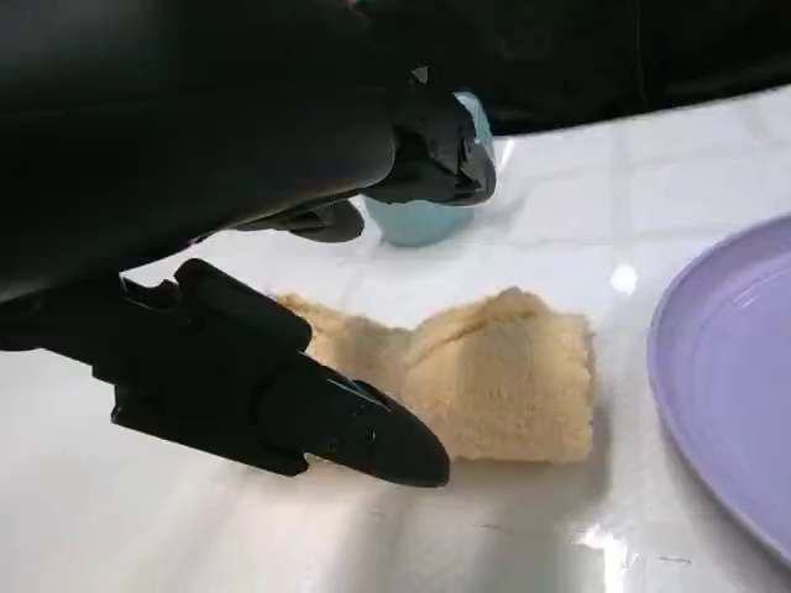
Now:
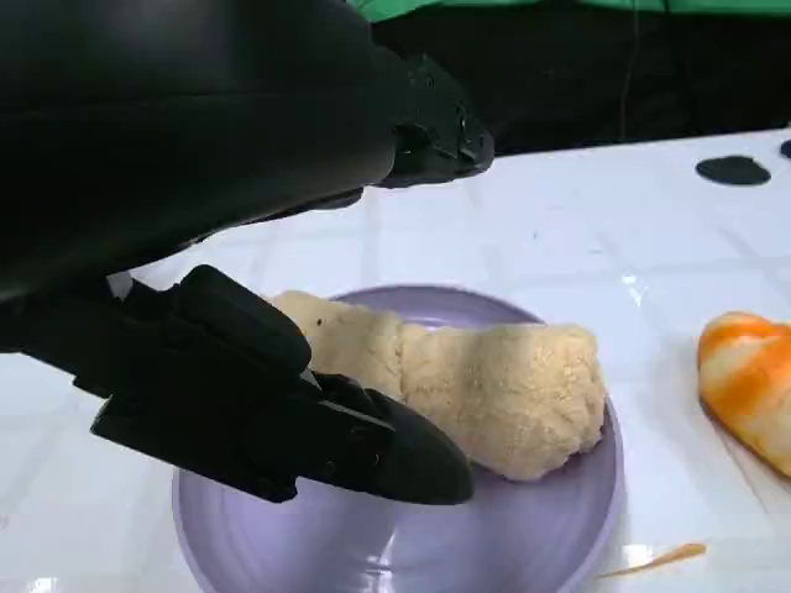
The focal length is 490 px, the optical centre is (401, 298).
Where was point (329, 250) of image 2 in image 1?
[710, 172]
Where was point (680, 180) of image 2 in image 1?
out of view
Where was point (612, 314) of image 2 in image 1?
out of view
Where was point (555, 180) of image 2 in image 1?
out of view
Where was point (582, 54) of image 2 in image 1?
out of view
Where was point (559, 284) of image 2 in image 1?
out of view
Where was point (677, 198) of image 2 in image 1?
out of view
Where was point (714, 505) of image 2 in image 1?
out of view
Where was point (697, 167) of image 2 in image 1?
out of view
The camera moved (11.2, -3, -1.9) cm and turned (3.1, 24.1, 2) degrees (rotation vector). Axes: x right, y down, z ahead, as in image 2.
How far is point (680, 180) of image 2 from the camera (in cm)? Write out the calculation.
Same point in image 1: out of view, so can't triangulate
Estimated depth ≈ 42.3 cm
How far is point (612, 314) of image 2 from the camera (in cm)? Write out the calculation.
Same point in image 1: out of view, so can't triangulate
Estimated depth ≈ 30.1 cm
